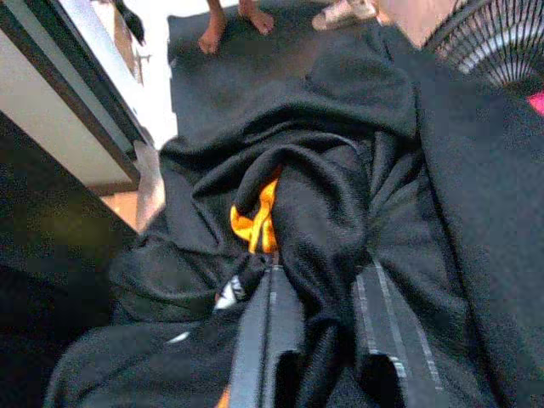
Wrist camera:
Please tell me the depth of the orange strip at pixel 259,218 as seen from the camera. Use centimeters. -> 14 centimetres
Please tell me the depth of point 89,87 as seen from the camera. Use centimeters. -> 85 centimetres
Please tell me the depth of point 473,200 as seen from the camera. Use centimeters. -> 10 centimetres
Please tell me the depth of point 303,263 as seen from the camera. Use centimeters. -> 9 centimetres
Please tell me the depth of point 82,34 as seen from the camera. Use centimeters. -> 81 centimetres
Please tell me the depth of point 198,251 as seen from the camera. Use centimeters. -> 13 centimetres
